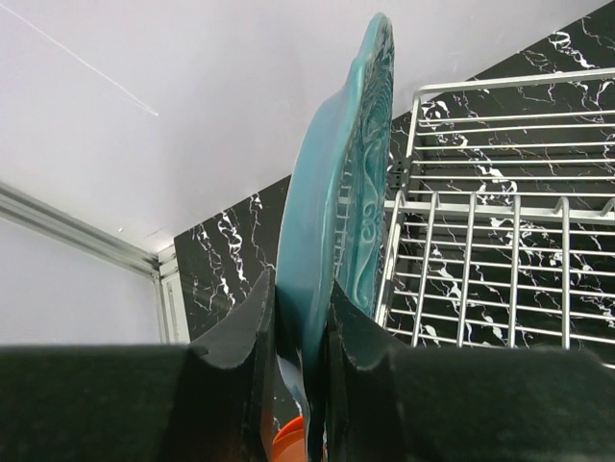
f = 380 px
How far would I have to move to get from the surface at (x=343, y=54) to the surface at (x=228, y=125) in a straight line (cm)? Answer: ~18 cm
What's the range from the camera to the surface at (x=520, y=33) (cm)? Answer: It's about 56 cm away.
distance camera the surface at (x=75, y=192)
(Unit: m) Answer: Close to 0.54 m.
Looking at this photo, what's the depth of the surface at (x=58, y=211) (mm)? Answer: 549 mm.
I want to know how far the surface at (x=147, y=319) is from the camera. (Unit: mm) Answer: Around 661 mm.
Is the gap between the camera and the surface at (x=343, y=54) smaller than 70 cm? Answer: Yes
